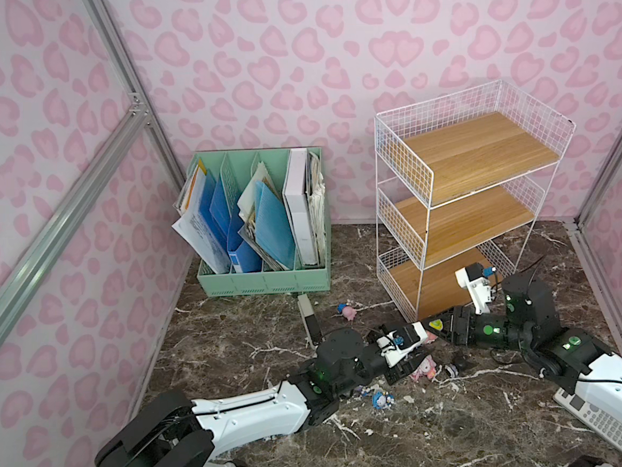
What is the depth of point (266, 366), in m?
0.939
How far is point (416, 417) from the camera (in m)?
0.861
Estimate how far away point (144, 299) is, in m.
1.001
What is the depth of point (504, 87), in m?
0.832
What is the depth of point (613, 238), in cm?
114.6
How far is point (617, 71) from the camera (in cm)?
92.6
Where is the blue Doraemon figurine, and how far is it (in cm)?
(380, 400), 86.0 cm
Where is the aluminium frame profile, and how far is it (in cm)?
(37, 264), 63.4 cm
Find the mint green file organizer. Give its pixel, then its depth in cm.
(274, 281), 103.1 cm
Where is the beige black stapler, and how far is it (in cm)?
(308, 315), 97.6 cm
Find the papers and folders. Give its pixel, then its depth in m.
(268, 228), 0.957 m
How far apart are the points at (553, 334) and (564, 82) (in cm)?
65.6
